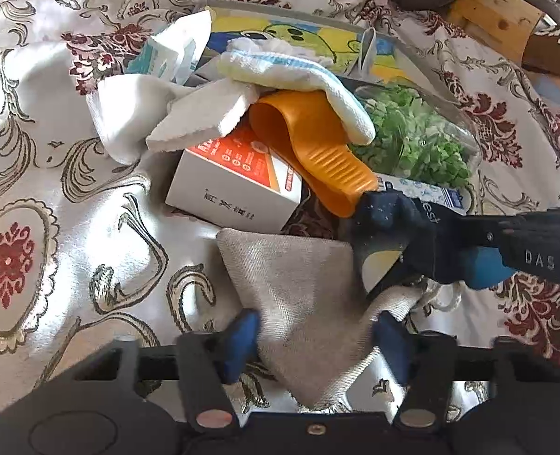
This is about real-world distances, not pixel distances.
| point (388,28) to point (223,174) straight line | 25.4 in |
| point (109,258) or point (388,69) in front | point (109,258) |
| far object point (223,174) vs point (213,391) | point (223,174) |
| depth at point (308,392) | 5.1 in |
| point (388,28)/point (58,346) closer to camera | point (58,346) |
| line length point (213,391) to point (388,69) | 21.6 in |
